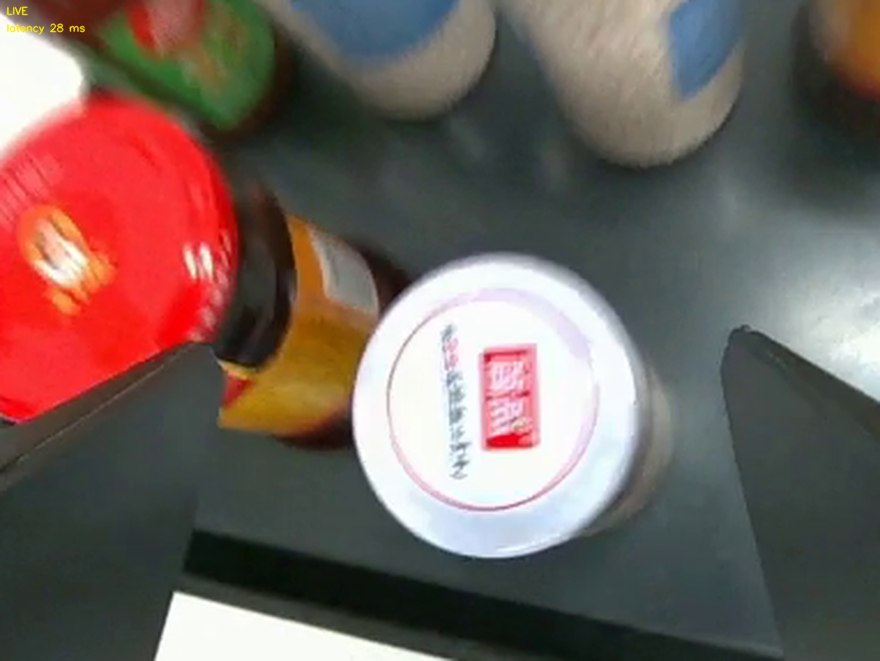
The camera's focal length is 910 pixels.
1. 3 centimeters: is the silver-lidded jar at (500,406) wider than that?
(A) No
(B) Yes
(B)
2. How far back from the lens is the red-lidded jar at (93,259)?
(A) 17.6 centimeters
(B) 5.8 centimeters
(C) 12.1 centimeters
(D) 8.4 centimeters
(A)
